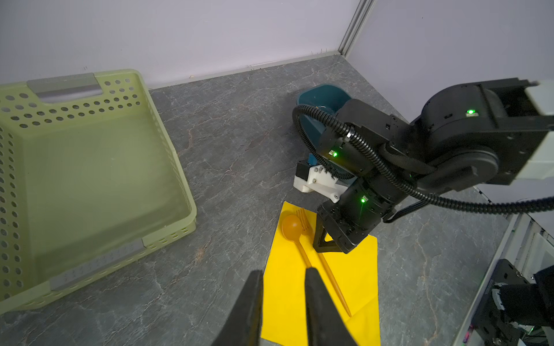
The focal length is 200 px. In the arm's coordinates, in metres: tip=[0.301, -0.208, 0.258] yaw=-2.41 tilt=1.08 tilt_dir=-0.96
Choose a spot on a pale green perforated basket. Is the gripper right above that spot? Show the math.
Pale green perforated basket: at (97, 202)
Spot straight below the gripper: (241, 303)
Gap right in the image: about -0.238 m
Gap up in the image: about 0.125 m
Image right, in the arm's axes = (cos(yaw), sin(yaw)) = (cos(-2.41), sin(-2.41)) = (-0.744, -0.668)
Image up, in the arm's axes = (-sin(yaw), cos(yaw)) = (0.668, -0.744)
Move = gap right * image right + gap up * image up = -0.238 * (-0.744, -0.668) + 0.125 * (0.668, -0.744) = (0.261, 0.066) m
New position = tip + move = (0.301, -0.208) + (0.261, 0.066) = (0.562, -0.142) m
Distance to move = sqrt(0.261^2 + 0.066^2) = 0.269 m
Lined up (within 0.02 m)? 0.269 >= 0.02, so no
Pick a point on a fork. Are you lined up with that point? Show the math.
Fork: at (301, 213)
Spot straight below the gripper: (241, 303)
Gap right in the image: about 0.097 m
Gap up in the image: about 0.136 m
Image right, in the arm's axes = (cos(yaw), sin(yaw)) = (cos(-2.41), sin(-2.41)) = (-0.744, -0.668)
Image up, in the arm's axes = (-sin(yaw), cos(yaw)) = (0.668, -0.744)
Move = gap right * image right + gap up * image up = 0.097 * (-0.744, -0.668) + 0.136 * (0.668, -0.744) = (0.019, -0.166) m
New position = tip + move = (0.301, -0.208) + (0.019, -0.166) = (0.320, -0.374) m
Distance to move = sqrt(0.019^2 + (-0.166)^2) = 0.167 m
Lined up (within 0.02 m)? 0.167 >= 0.02, so no
